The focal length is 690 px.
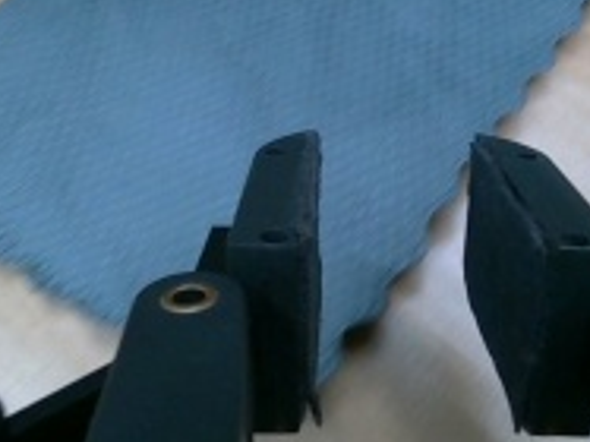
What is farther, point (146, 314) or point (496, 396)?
point (496, 396)

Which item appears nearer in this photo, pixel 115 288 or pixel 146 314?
pixel 146 314

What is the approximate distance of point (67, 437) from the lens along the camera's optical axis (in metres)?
0.068

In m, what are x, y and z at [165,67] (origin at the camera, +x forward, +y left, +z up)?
(0.167, 0.031, 0.037)

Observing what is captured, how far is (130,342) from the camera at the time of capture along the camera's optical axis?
64 mm

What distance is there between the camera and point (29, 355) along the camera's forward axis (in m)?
0.136

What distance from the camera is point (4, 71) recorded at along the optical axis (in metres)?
0.175

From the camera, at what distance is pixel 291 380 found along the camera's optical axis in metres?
0.076

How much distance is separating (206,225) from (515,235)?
7.8 centimetres

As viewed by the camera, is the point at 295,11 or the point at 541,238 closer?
the point at 541,238

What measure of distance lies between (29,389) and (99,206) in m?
0.039

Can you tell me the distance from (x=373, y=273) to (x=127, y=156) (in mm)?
63

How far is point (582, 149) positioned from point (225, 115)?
78 millimetres

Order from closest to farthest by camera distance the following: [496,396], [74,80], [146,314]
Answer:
[146,314] < [496,396] < [74,80]

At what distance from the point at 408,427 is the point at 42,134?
106 mm

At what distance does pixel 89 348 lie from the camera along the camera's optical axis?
0.444 ft

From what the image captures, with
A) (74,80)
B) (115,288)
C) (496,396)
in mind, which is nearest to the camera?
(496,396)

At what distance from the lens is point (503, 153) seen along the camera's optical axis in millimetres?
91

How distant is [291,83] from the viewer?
6.21 inches

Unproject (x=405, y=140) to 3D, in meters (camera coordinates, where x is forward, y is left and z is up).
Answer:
(0.146, -0.024, 0.017)

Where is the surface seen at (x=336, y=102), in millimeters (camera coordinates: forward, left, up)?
(153, -9, 27)

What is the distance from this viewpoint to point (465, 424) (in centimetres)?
11.8

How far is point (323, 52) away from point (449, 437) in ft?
0.296
